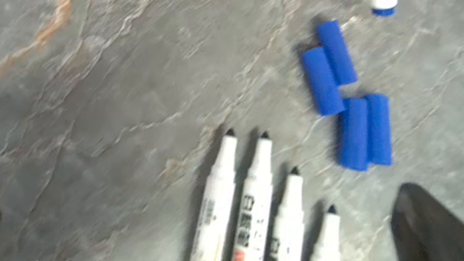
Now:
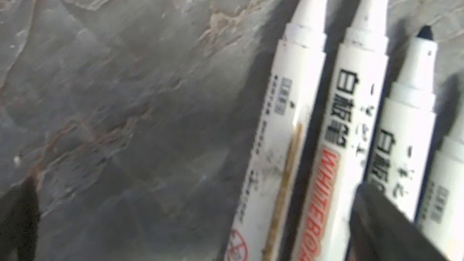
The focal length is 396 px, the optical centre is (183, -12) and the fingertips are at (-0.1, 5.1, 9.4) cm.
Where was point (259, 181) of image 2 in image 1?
out of view
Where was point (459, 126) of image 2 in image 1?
[322, 235]
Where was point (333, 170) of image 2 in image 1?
out of view
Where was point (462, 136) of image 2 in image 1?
[323, 242]
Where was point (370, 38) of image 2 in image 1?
[261, 174]
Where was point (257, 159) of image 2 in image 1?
[194, 257]
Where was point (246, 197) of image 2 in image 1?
out of view
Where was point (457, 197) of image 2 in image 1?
out of view
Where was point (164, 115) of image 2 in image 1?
[135, 230]
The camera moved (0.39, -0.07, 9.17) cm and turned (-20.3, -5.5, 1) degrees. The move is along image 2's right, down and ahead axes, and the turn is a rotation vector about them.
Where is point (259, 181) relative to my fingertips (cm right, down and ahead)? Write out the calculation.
In image 1: out of view, so can't triangulate
Depth ≈ 11.1 cm
Right of the camera ≈ 2.1 cm
Down from the camera ≈ 5.1 cm
Offset = (right, down, depth) - fingertips = (2.1, 5.1, 11.1) - (-0.1, 5.1, 9.4) = (2.2, 0.0, 1.7) cm
Between the fingers? maybe
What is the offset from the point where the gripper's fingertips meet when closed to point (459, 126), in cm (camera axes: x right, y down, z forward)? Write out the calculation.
In image 1: (322, 235)
Lens distortion: small
Without the rotation = (322, 235) rotated by (20.3, 5.5, -1) degrees = (347, 72)
Disparity in x = 347 - 459 = -112 px
Pixels from centre = 347 - 183 = 164 px
Depth = (focal length * move right - pixels from centre * move ahead) / disparity = (396 * 0.39 - 164 * 9.17) / (-112) = (154.44 - 1503.88) / (-112) = -1349.44 / (-112) = 12.0 cm
Right of the camera ≈ 8.3 cm
Down from the camera ≈ 4.0 cm
Offset = (right, down, depth) - fingertips = (8.3, 4.0, 12.0) - (-0.1, 5.1, 9.4) = (8.4, -1.1, 2.6) cm
Between the fingers? no
